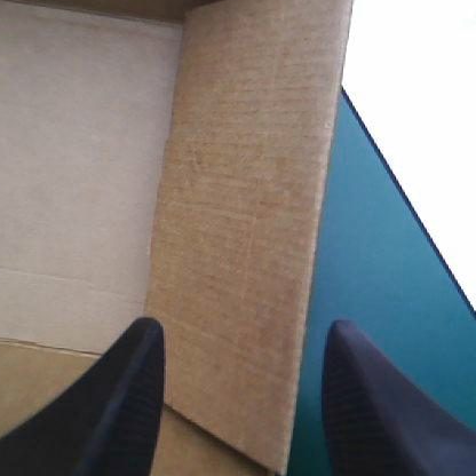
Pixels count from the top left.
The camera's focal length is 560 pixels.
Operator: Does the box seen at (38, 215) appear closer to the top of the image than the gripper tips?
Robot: yes
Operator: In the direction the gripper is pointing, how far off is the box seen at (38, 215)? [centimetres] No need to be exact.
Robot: 18 cm
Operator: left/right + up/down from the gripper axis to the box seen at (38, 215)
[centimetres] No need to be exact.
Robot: 11 cm to the left, 4 cm down
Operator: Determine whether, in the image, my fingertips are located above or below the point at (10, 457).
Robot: above
